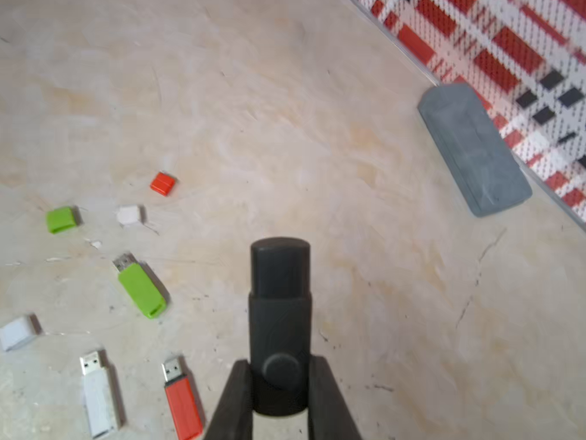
Q: Does the camera see the spot at (x=76, y=269) from a shorter distance than the spot at (x=69, y=112)? Answer yes or no.
A: yes
Q: closer to camera: the spot at (x=568, y=374) or the spot at (x=144, y=233)?
A: spot at (x=144, y=233)
Q: What's the z-distance of the spot at (x=79, y=130) from the camera in centimetres? Leave out the unit.
A: 26.6
Q: Looking at this photo, what's the depth of the spot at (x=527, y=61) in centimetres? Leave out the unit.
A: 39.5
Q: what depth is the spot at (x=434, y=196) at
Answer in centimetres. Leave out the unit.
A: 35.4
